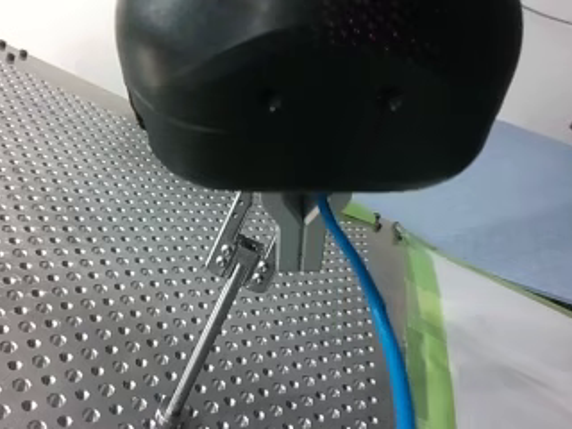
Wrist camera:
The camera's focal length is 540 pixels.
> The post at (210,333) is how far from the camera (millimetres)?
Roughly 276 millimetres.
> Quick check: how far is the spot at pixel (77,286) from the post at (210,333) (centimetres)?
Roughly 13.9 centimetres.
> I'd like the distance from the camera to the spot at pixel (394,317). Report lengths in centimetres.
Roughly 51.7 centimetres.
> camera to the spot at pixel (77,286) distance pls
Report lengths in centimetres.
Roughly 36.7 centimetres.
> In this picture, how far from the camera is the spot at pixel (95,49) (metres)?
Roughly 1.140 metres.
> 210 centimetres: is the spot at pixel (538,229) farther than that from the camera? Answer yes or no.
No.
